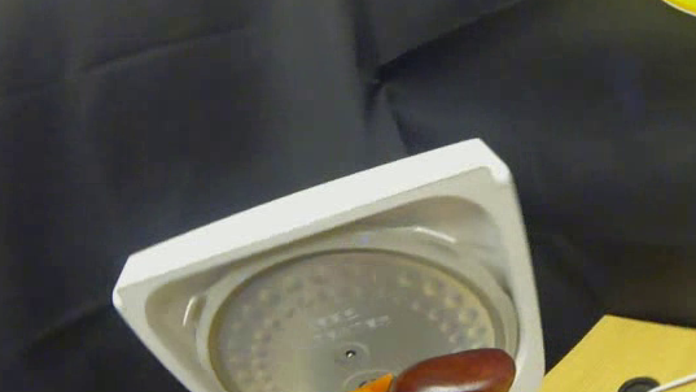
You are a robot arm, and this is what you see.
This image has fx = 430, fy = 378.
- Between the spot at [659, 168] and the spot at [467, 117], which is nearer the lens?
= spot at [659, 168]
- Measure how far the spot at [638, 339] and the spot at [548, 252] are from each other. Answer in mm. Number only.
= 206
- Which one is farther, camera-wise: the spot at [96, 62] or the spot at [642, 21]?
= spot at [96, 62]
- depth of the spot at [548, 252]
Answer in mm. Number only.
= 523
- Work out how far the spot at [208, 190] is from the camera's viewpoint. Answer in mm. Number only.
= 817
